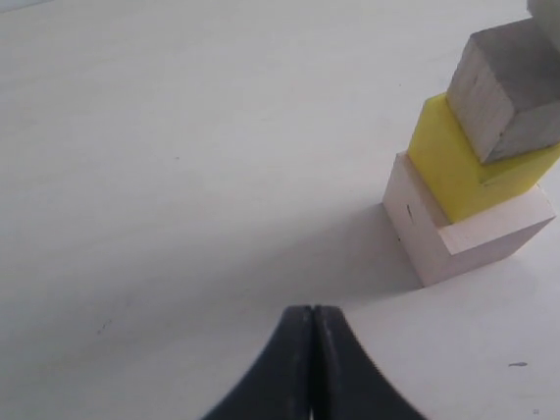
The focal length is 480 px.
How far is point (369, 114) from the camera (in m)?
0.448
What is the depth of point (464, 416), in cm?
33.9
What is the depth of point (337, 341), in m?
0.097
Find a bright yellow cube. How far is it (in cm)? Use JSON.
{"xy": [467, 186], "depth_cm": 27.5}
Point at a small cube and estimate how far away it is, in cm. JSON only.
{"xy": [517, 98], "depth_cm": 22.2}
